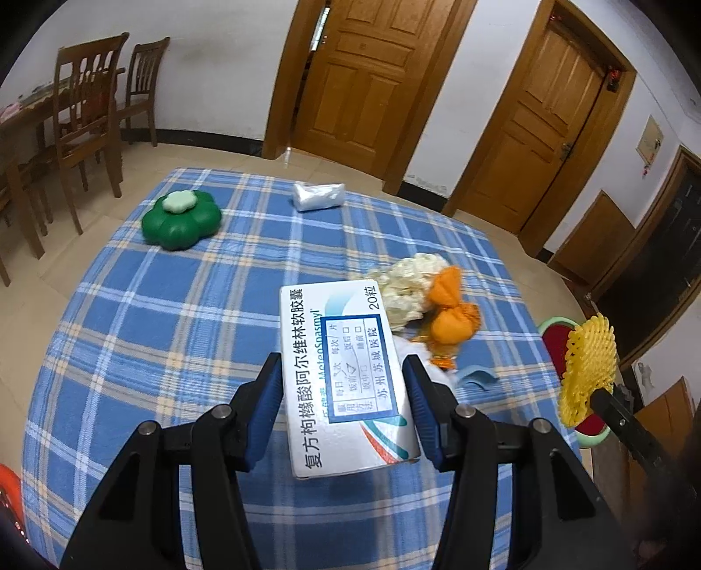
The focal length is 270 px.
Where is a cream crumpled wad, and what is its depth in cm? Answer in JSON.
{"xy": [412, 280], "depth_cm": 23.0}
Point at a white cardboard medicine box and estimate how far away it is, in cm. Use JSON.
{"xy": [345, 381], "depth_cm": 10.3}
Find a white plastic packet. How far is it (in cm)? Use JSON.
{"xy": [317, 196], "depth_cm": 33.6}
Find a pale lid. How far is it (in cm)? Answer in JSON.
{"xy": [179, 201], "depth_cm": 23.3}
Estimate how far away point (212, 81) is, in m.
1.246
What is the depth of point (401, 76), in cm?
134.0
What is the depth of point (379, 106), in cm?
153.7
